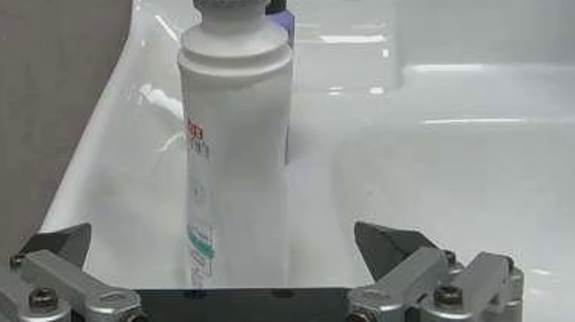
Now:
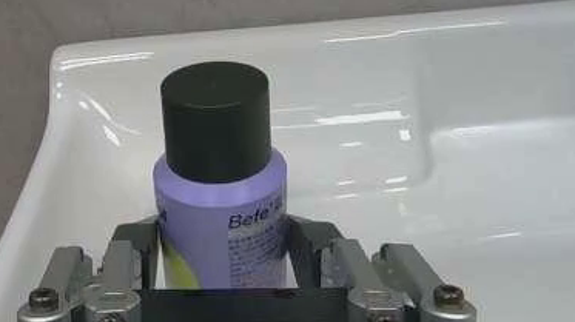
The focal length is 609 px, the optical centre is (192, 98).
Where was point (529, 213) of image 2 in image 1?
[466, 112]
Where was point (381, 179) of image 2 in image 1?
[365, 86]
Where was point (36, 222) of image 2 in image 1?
[132, 74]
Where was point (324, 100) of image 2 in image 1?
[329, 32]
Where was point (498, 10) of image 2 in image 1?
out of view
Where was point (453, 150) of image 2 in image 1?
[419, 76]
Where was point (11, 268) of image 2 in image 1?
[121, 90]
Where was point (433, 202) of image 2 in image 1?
[401, 102]
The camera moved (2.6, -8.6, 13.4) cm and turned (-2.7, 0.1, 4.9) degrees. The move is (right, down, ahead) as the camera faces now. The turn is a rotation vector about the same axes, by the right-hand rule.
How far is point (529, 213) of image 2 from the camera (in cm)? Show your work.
Match in image 1: (466, 112)
Lens distortion: small
With the camera's turn undone = (466, 112) rotated by (2.7, -0.1, -4.9) degrees = (464, 60)
Disparity in y = 60 - 213 = -153 px
Pixels from centre = 60 - 98 = -38 px
Depth = (focal length * move down - pixels from centre * move ahead) / disparity = (609 * (-8.6) - (-38) * 13.4) / (-153) = (-5237.4 - (-509.2)) / (-153) = -4728.2 / (-153) = 30.9 cm
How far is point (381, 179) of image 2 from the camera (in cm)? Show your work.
Match in image 1: (365, 86)
Lens distortion: small
With the camera's turn undone = (365, 86) rotated by (2.7, -0.1, -4.9) degrees = (361, 43)
Disparity in y = 43 - 179 = -136 px
Pixels from centre = 43 - 98 = -55 px
Depth = (focal length * move down - pixels from centre * move ahead) / disparity = (609 * (-8.6) - (-55) * 13.4) / (-136) = (-5237.4 - (-737)) / (-136) = -4500.4 / (-136) = 33.1 cm
